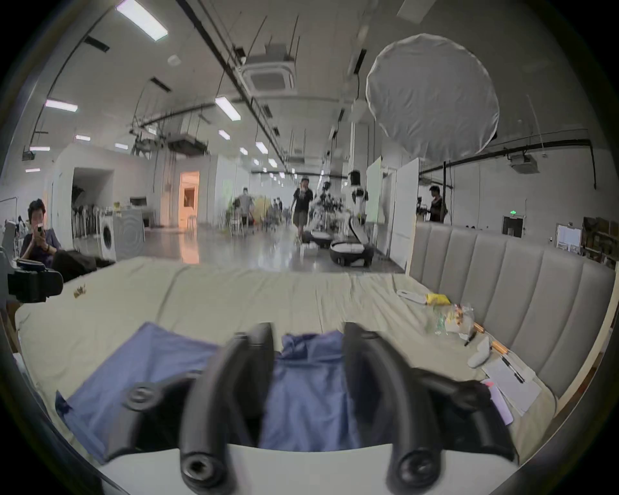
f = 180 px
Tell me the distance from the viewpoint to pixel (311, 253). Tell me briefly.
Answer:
Roughly 3.39 m from the viewpoint.
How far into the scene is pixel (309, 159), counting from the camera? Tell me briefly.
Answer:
I'd estimate 6.29 m.
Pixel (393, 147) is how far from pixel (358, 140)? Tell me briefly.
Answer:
My estimate is 1.23 m.
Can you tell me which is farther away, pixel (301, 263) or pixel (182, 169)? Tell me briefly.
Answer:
Pixel (182, 169) is more distant.
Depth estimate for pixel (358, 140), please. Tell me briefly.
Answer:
I'd estimate 4.65 m.
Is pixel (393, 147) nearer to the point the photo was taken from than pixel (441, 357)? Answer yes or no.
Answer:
no
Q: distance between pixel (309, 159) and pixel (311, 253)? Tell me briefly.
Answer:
~4.47 m
